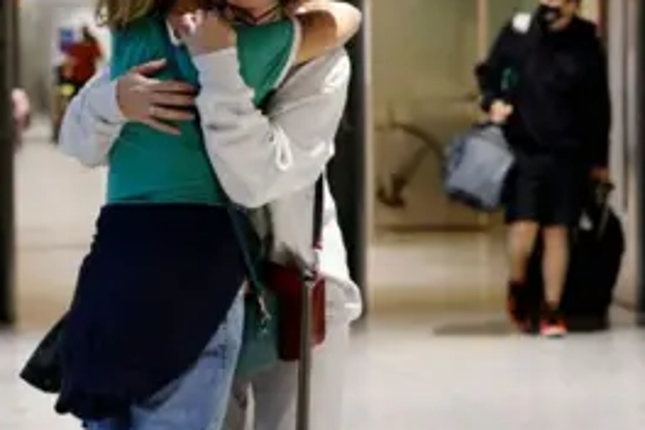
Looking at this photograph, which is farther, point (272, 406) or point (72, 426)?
point (72, 426)

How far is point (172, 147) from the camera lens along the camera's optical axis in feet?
15.2

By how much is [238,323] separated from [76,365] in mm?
308

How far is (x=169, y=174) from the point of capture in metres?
4.64

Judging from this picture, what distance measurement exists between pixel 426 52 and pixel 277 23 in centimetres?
1715

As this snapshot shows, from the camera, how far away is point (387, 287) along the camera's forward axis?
16386 millimetres

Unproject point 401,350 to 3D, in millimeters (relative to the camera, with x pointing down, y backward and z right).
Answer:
(683, -12711, 400)

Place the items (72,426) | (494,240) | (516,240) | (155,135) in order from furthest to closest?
1. (494,240)
2. (516,240)
3. (72,426)
4. (155,135)

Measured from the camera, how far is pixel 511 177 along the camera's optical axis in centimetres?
1348

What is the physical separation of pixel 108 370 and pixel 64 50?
3870 centimetres

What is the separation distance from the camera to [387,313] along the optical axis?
14.7 m

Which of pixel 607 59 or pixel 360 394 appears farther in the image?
pixel 607 59

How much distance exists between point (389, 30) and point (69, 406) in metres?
17.2

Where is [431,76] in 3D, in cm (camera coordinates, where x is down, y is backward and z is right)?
(-118, -2175, 93)

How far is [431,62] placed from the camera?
71.3 ft

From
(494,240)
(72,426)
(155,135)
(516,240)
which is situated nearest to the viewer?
(155,135)

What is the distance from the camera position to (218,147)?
4515 mm

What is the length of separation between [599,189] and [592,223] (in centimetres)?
20

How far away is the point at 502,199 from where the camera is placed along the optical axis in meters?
13.5

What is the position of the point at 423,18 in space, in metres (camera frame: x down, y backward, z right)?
(-1.67, -21.61, 0.86)

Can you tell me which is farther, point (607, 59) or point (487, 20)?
point (487, 20)

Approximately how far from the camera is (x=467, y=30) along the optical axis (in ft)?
71.1

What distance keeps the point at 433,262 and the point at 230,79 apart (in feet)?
45.5
